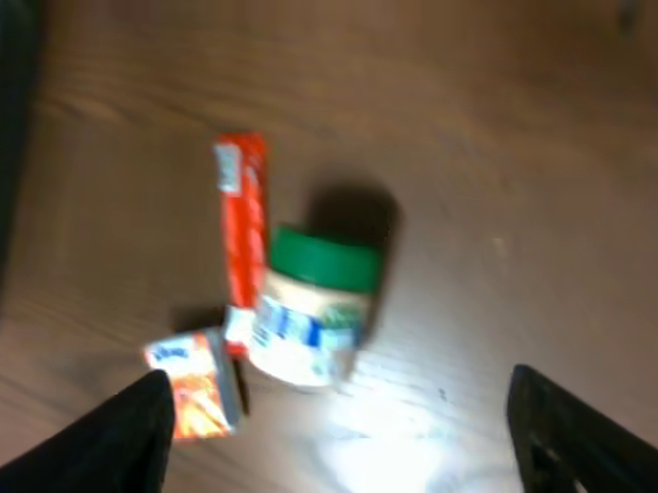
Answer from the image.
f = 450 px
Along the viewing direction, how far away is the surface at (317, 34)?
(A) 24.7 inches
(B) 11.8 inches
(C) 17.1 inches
(B)
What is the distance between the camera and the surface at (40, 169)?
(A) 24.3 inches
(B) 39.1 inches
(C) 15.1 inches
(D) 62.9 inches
(C)
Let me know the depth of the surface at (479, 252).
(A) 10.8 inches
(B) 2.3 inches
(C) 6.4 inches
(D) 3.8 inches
(A)
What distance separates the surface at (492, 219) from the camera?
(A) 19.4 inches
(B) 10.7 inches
(B)
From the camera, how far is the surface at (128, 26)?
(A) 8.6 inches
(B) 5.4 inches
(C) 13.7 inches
(C)
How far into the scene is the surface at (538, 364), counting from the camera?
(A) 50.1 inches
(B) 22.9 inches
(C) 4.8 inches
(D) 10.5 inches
(D)
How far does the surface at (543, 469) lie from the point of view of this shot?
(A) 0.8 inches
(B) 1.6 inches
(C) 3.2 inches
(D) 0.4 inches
(C)
